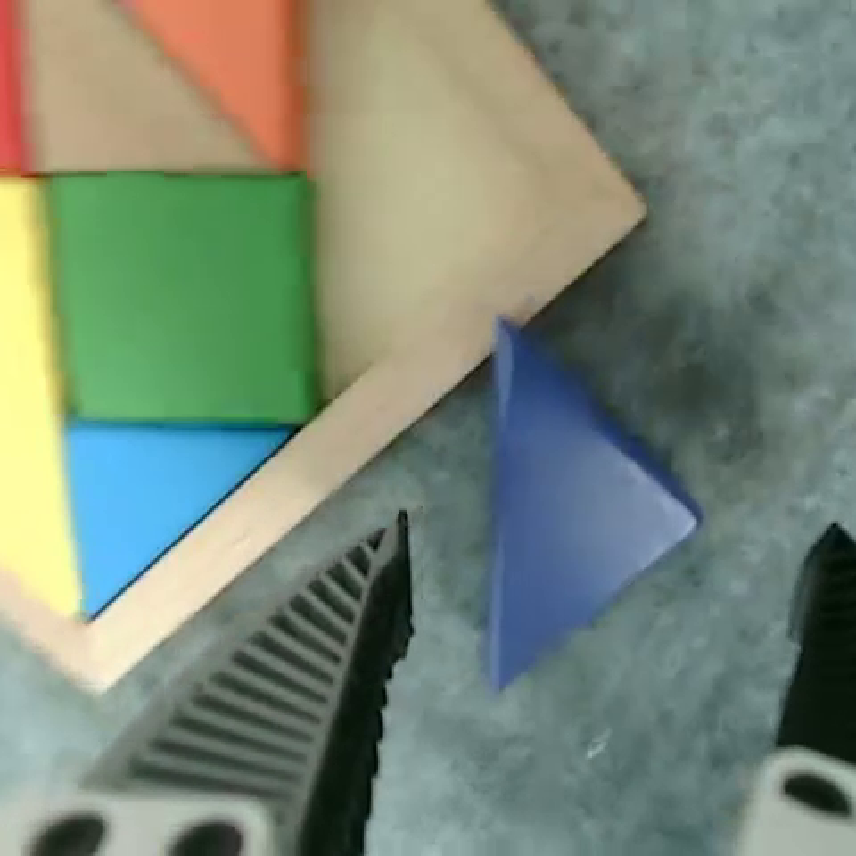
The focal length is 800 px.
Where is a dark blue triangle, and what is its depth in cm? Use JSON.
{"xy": [569, 500], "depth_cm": 12.3}
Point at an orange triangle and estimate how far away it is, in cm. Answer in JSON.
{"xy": [230, 63], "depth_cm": 10.9}
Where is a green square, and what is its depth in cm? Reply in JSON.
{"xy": [184, 295], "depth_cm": 12.0}
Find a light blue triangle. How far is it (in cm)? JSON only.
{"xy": [157, 500], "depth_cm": 13.3}
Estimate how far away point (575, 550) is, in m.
0.126
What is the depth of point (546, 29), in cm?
11.0
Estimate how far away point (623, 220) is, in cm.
11.6
